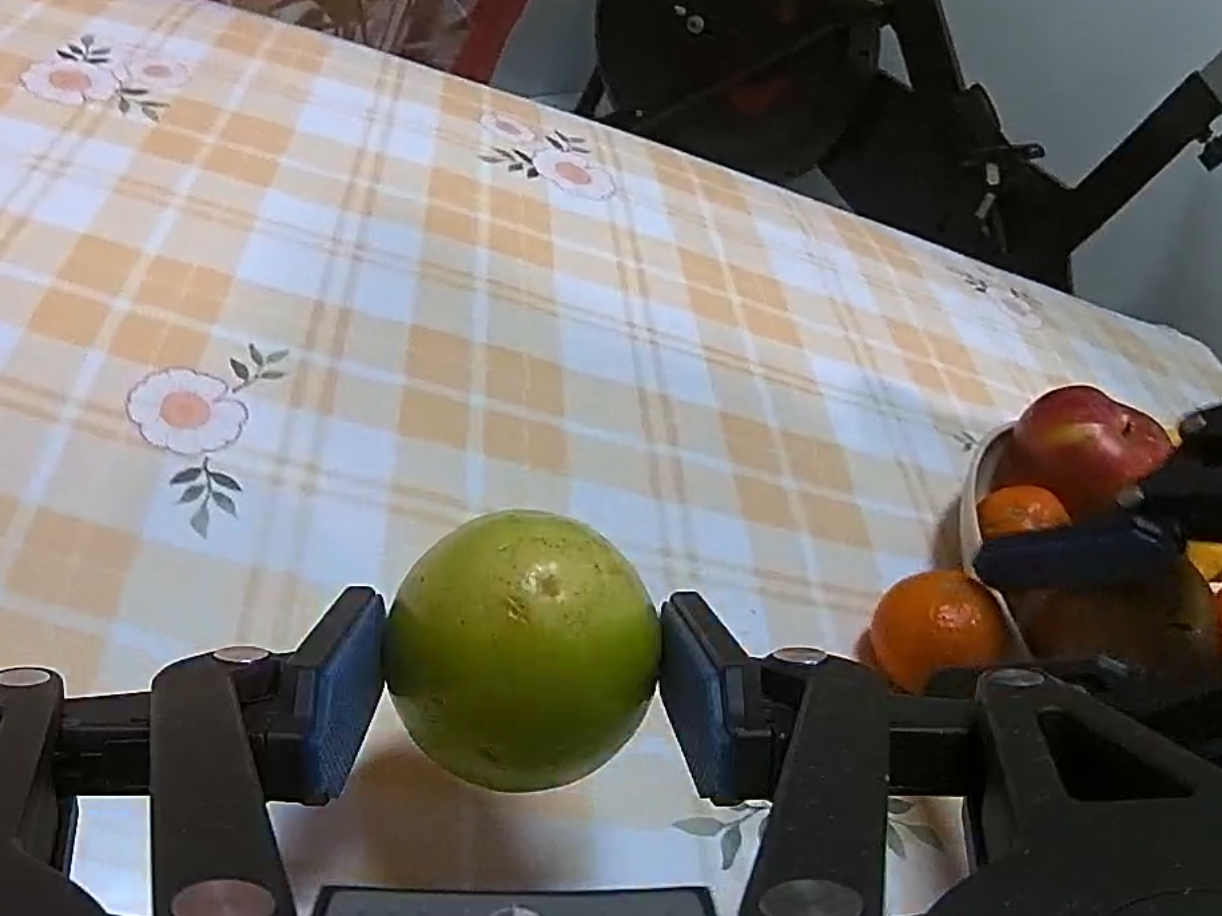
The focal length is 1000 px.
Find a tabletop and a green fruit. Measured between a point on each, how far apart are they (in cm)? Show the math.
Tabletop: pixel (4, 301), depth ≈ 24.7 cm
Green fruit: pixel (525, 650), depth ≈ 13.0 cm
Difference across the image ≈ 15.2 cm
Depth difference = 24.7 - 13.0 = 11.7 cm
Total distance = √(difference across the image² + depth difference²) = √(15.2² + 11.7²) = 19.2 cm
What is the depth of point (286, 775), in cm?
9.8
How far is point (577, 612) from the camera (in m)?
0.133
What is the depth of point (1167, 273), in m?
1.250
